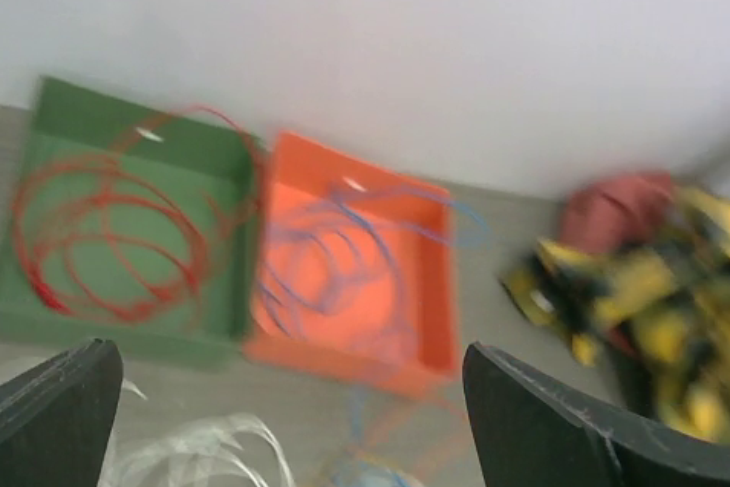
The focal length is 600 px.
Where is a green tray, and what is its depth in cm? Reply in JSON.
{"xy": [164, 337], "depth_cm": 41.8}
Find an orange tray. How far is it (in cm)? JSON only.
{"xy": [349, 362], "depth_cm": 48.0}
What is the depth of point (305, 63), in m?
0.518
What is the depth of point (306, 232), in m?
0.577
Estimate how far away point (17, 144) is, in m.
0.500
